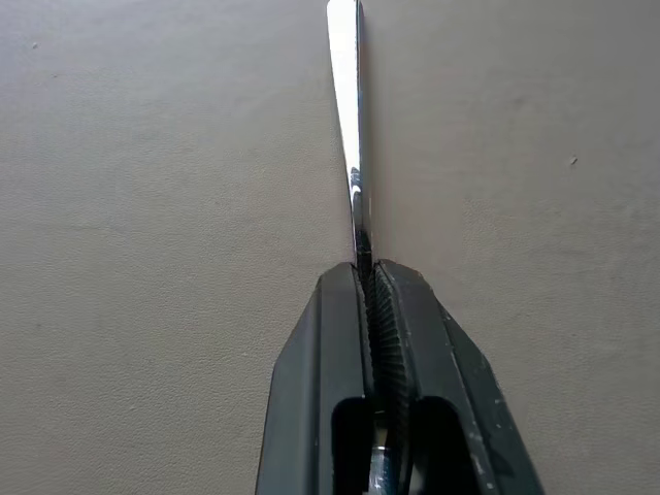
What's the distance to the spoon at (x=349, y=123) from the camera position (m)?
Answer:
Approx. 0.122 m
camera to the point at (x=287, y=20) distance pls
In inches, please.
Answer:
Approx. 5.5 in
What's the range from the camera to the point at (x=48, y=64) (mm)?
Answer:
Approx. 142 mm
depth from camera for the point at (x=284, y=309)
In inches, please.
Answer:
Approx. 4.0 in
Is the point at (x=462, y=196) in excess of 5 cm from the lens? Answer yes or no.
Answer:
Yes
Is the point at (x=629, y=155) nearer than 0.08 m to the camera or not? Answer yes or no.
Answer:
No
